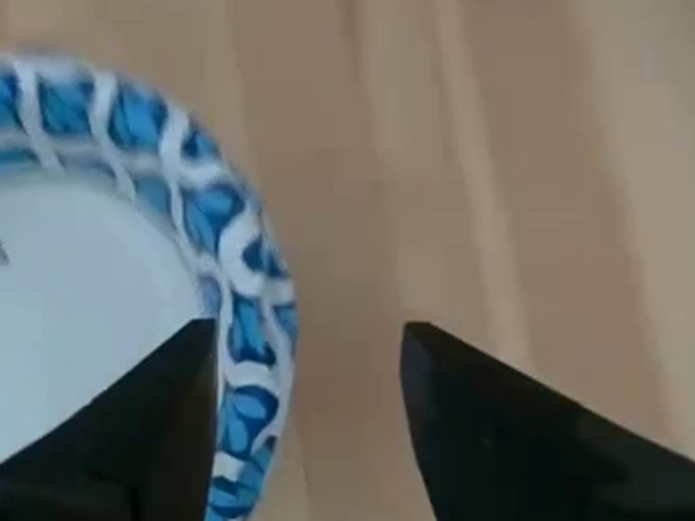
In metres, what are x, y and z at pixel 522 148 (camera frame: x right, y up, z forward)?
(0.069, 0.046, 0.278)

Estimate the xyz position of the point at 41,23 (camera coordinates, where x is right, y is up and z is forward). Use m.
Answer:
(-0.130, 0.102, 0.257)

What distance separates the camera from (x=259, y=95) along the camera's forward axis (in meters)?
0.266

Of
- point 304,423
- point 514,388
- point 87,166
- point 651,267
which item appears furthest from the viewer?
point 651,267

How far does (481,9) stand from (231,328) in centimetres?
18.2

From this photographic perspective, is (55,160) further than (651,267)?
No

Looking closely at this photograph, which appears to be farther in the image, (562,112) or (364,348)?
(562,112)

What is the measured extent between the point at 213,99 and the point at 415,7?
9.3 cm

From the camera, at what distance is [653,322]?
0.910ft

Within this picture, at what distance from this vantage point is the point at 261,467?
184 millimetres

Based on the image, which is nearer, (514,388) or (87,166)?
(514,388)

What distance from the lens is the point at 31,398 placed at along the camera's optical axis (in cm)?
22.6

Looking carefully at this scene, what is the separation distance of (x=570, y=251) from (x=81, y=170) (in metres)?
0.193

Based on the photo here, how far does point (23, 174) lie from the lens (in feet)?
0.747

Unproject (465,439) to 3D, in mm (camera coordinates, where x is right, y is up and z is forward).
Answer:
(14, -23, 86)

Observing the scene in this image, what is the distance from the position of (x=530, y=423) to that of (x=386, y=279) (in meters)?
0.190

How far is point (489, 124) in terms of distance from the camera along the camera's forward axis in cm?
27.8

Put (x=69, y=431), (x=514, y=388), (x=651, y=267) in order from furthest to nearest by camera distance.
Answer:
(x=651, y=267) → (x=514, y=388) → (x=69, y=431)

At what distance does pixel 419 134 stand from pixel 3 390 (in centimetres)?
19.2

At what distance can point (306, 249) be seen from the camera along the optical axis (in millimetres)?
262

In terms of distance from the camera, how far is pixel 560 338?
0.272 metres

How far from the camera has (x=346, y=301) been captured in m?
0.262

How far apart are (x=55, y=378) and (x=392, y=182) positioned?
153 mm
